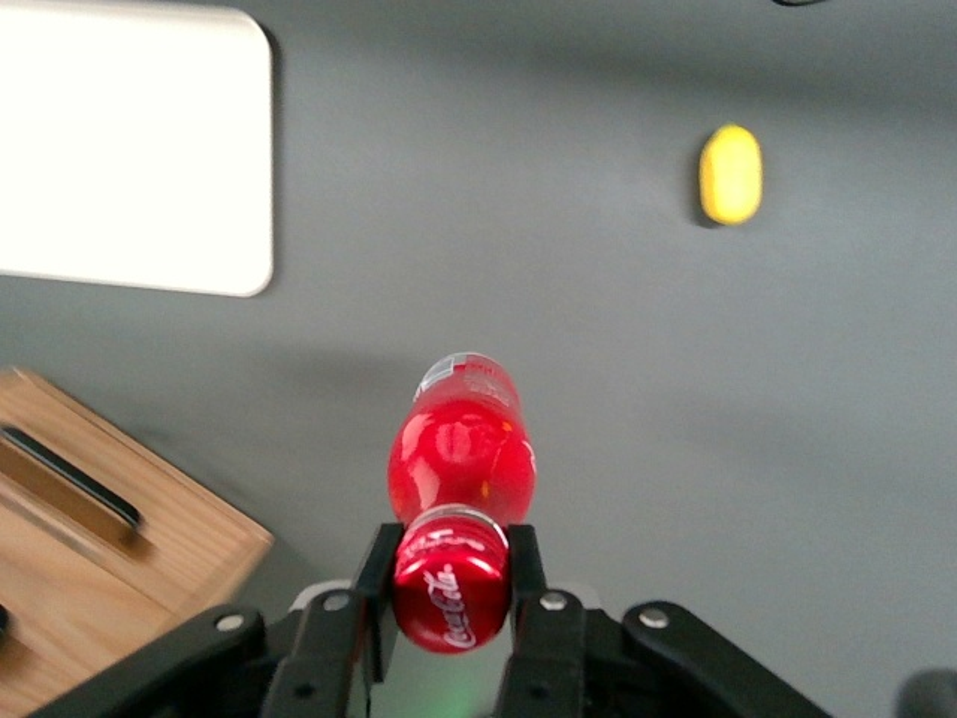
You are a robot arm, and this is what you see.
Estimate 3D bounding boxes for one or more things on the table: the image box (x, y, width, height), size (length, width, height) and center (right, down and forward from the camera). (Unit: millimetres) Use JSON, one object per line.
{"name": "yellow oval object", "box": [700, 124, 63, 100], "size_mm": [85, 51, 39], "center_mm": [228, -169, 526]}

